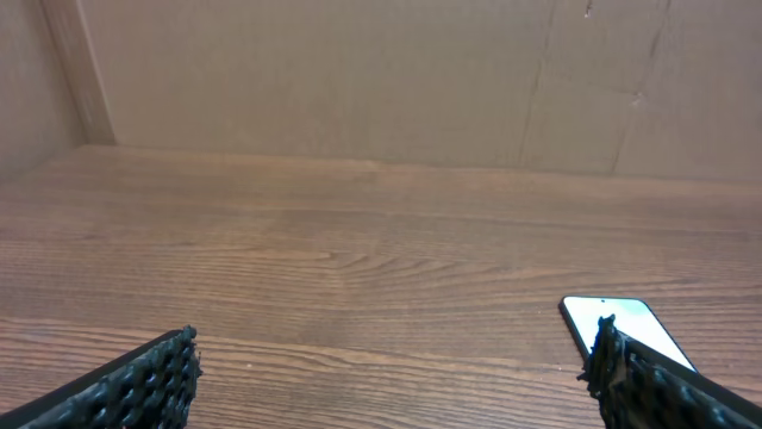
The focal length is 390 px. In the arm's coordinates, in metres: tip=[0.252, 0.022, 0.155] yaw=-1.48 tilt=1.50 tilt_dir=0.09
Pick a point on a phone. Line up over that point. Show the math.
Phone: pixel (584, 309)
Spot straight below the gripper: below the image
Error right in the image ≈ 0.183 m
Error up in the image ≈ 0.183 m
Image right, in the arm's axes = (cos(yaw), sin(yaw)) = (cos(-1.48), sin(-1.48)) = (0.091, -0.996)
Image up, in the arm's axes = (-sin(yaw), cos(yaw)) = (0.996, 0.091)
Move = error right * image right + error up * image up = 0.183 * (0.091, -0.996) + 0.183 * (0.996, 0.091) = (0.199, -0.166) m
New position = tip + move = (0.252, 0.022) + (0.199, -0.166) = (0.451, -0.144) m
Length of the move = sqrt(0.199^2 + (-0.166)^2) = 0.259 m
Lined up to begin with (within 0.02 m)? 0.259 >= 0.02, so no
